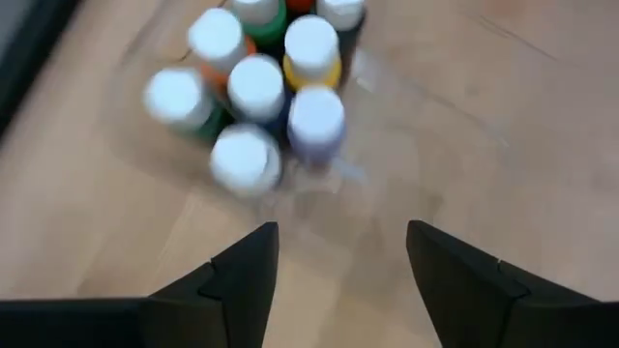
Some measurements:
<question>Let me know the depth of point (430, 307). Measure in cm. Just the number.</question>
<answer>9.0</answer>
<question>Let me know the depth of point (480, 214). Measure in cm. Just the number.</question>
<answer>24.7</answer>
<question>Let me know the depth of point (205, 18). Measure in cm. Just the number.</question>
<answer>15.4</answer>
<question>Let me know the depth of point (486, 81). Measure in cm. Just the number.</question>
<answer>25.7</answer>
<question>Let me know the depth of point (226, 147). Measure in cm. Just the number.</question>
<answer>15.7</answer>
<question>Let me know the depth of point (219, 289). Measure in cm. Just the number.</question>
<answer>6.2</answer>
